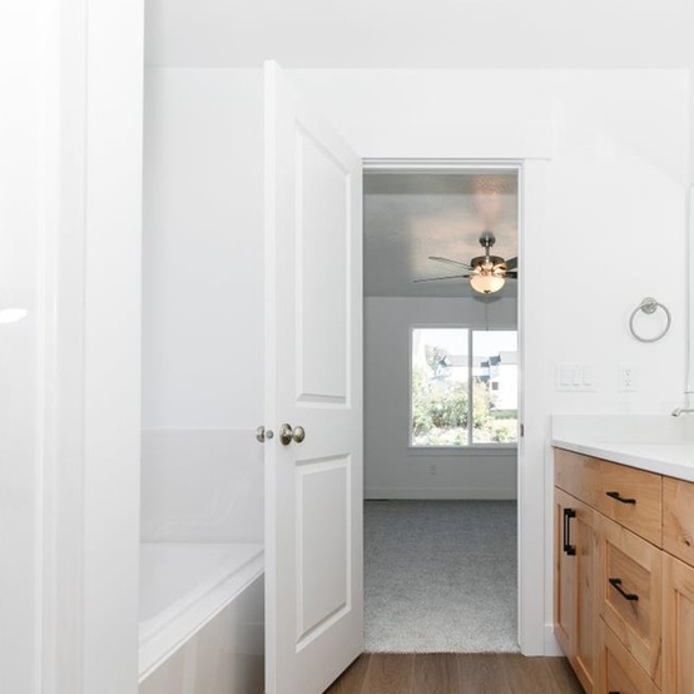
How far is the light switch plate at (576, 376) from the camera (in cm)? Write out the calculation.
Edge pixels: (554, 377), (593, 377)
True size ≈ 15.4 cm
Size in pixels = 593 - 554 = 39 px
Focal length ≈ 590 px
Depth = focal length · true size / size in pixels = 590 · 15.4 / 39 = 233.0 cm
